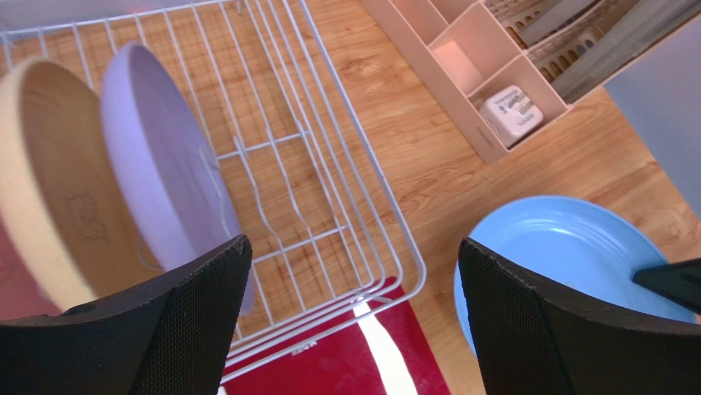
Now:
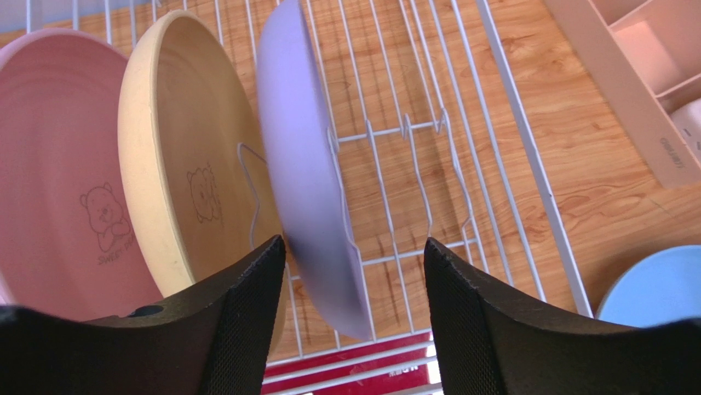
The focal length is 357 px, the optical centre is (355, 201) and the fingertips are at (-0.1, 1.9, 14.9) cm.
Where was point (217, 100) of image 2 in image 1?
[87, 133]
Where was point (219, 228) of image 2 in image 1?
[106, 246]
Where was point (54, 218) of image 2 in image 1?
out of view
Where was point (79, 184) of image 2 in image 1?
out of view
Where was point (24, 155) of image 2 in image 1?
out of view
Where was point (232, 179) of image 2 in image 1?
[114, 204]
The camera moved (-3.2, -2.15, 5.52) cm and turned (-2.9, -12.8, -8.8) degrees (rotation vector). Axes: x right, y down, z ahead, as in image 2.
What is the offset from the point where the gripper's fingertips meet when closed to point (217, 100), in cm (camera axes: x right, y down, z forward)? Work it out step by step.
In image 1: (87, 133)
Lens distortion: small, but the parallax is too slight for a reliable depth
Estimated depth ≈ 22.2 cm
Right of the camera = (x − centre x) × depth / focal length = (217 − 355) × 22.2 / 357 = -8.6 cm
Down from the camera = (y − centre y) × depth / focal length = (100 − 201) × 22.2 / 357 = -6.3 cm
Offset = (right, down, depth) − fingertips = (-8.6, -6.3, 22.2) − (-0.1, 1.9, 14.9) = (-8.5, -8.2, 7.3) cm
Is that point where the fingertips would close? no
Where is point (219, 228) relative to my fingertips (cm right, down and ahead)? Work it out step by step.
In image 1: (106, 246)
Lens distortion: small
With the camera's turn undone = (106, 246) rotated by (2.9, 12.8, 8.8) degrees = (208, 195)
Parallax in y = 195 − 228 = -33 px
Pixels from centre = 195 − 201 = -6 px
Depth = (focal length × move down − pixels from centre × move ahead) / parallax = (357 × (-2.15) − (-6) × 5.52) / (-33) = (-767.55 − (-33.12)) / (-33) = -734.43 / (-33) = 22.3 cm
Right of the camera = (x − centre x) × depth / focal length = (219 − 355) × 22.3 / 357 = -8.5 cm
Down from the camera = (y − centre y) × depth / focal length = (228 − 201) × 22.3 / 357 = 1.7 cm
Offset = (right, down, depth) − fingertips = (-8.5, 1.7, 22.3) − (-0.1, 1.9, 14.9) = (-8.4, -0.2, 7.4) cm
Is that point where the fingertips would close? no
